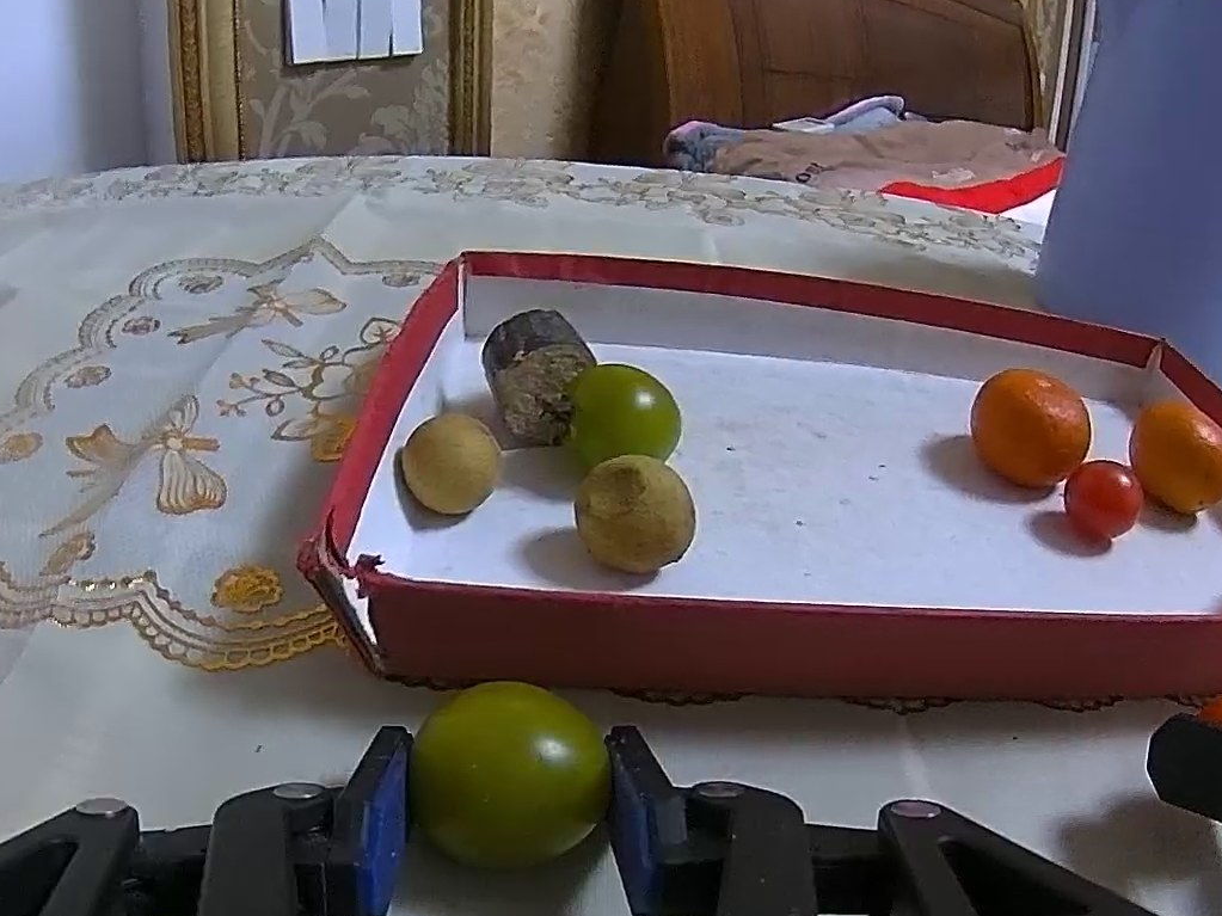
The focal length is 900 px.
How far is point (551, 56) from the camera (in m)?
1.126
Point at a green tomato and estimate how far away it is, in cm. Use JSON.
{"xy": [511, 766], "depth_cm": 13.4}
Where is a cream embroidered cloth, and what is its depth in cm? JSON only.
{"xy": [38, 480], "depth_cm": 25.8}
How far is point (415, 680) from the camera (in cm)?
19.3
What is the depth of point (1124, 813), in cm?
16.2
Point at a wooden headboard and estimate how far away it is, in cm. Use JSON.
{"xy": [802, 40], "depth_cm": 131.0}
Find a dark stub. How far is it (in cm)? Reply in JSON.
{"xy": [534, 358], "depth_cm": 26.2}
